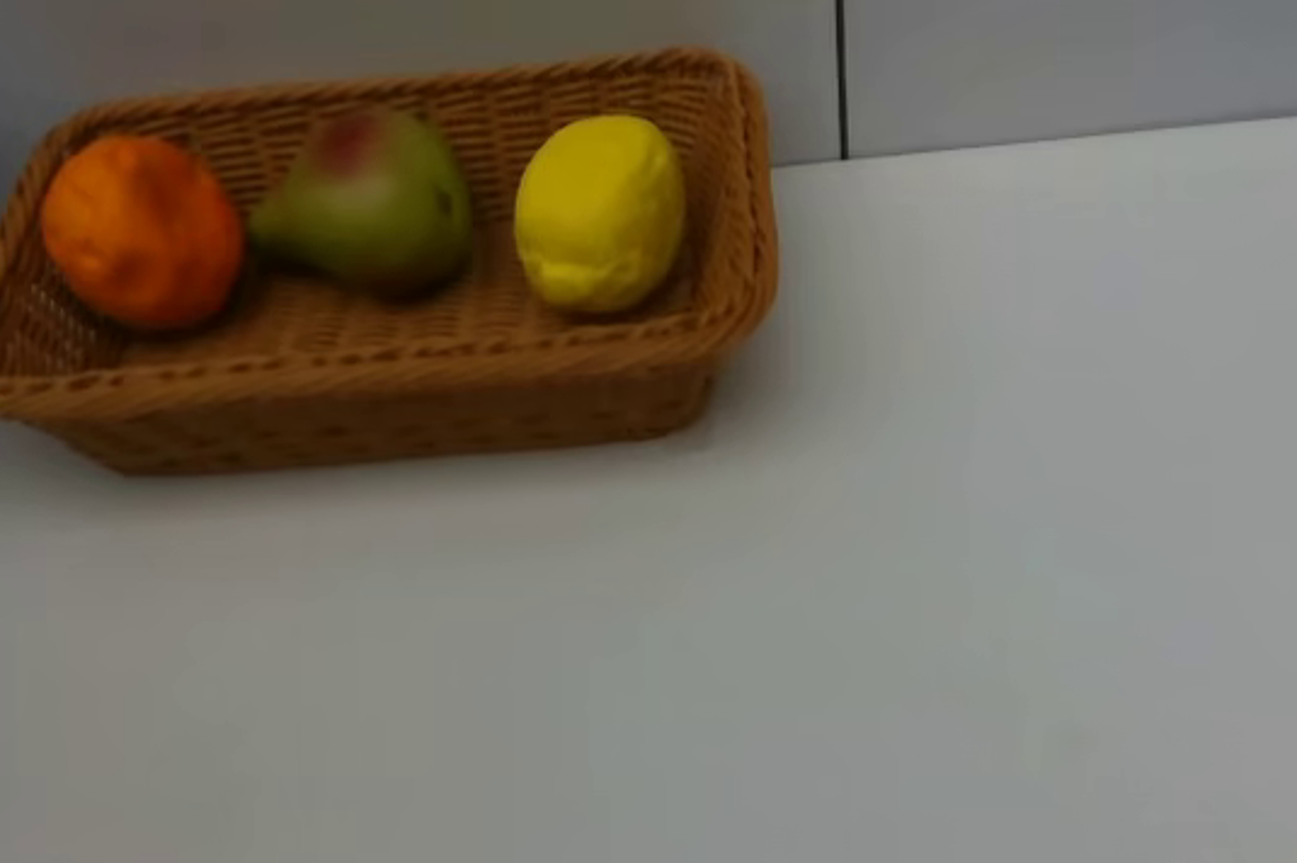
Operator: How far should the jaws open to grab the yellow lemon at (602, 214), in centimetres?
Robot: Roughly 6.8 centimetres.
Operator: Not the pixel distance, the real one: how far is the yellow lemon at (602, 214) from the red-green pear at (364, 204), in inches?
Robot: Roughly 3.6 inches.
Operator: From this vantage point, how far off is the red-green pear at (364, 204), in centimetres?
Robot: Roughly 55.7 centimetres.
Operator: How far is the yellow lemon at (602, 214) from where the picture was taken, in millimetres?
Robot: Roughly 542 millimetres.
